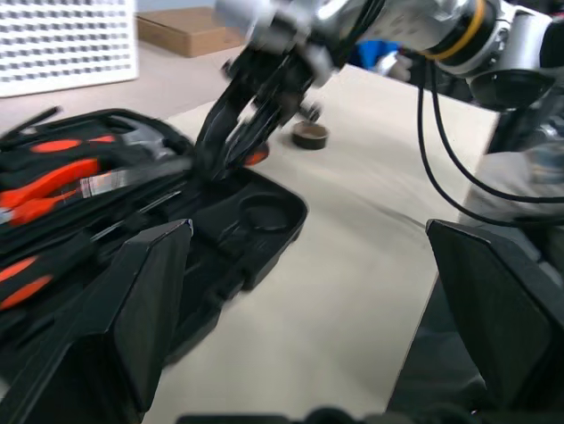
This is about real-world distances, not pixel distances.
Straight-line distance, the point at (294, 108) to the point at (313, 361): 7.5 inches.
The z-distance from the camera to the point at (327, 50) is 10.1 inches.
Looking through the camera, the point at (294, 108) is about 11.2 inches away.
Between the point at (161, 273) and the point at (313, 361), the more distant from the lens is the point at (313, 361).
In camera coordinates, the point at (208, 278) has a depth of 9.7 inches.
From the viewpoint of this photo, the point at (26, 246) is 9.1 inches away.
The point at (528, 100) lies at roughly 12.2 inches from the camera.
From the point at (327, 50) to the point at (26, 246) it is 9.8 inches.
